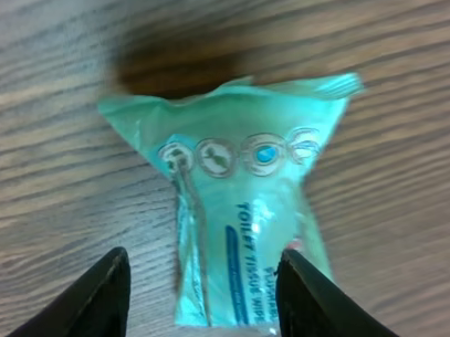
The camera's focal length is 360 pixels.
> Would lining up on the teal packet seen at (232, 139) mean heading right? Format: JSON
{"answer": true}
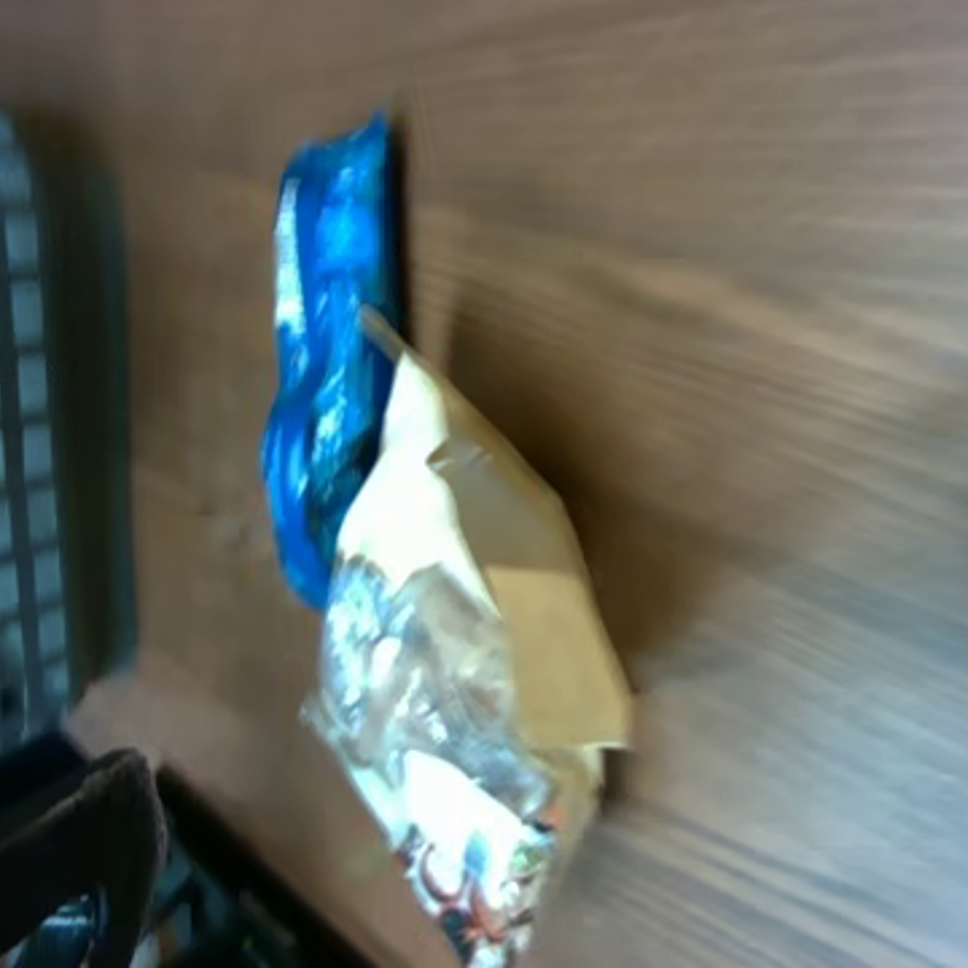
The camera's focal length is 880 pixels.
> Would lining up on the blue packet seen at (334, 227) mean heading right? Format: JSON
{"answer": false}
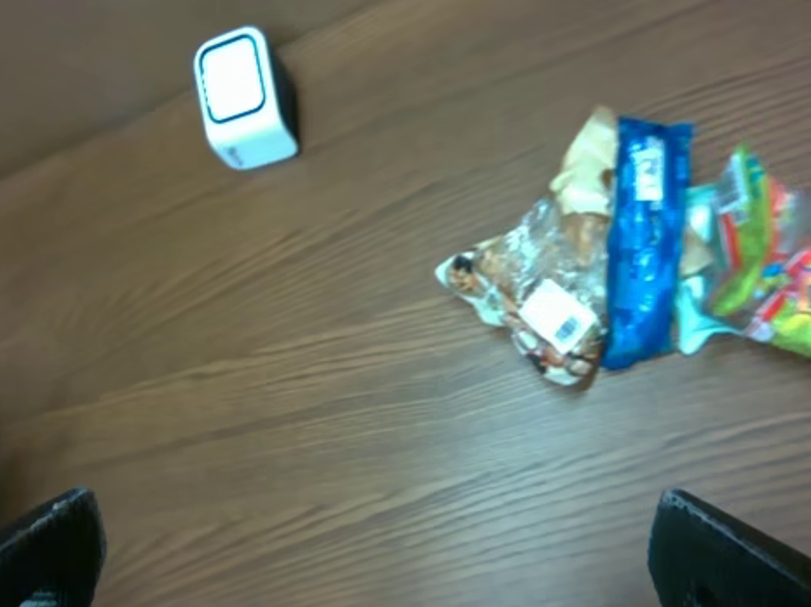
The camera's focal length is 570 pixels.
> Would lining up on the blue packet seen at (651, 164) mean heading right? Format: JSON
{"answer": true}
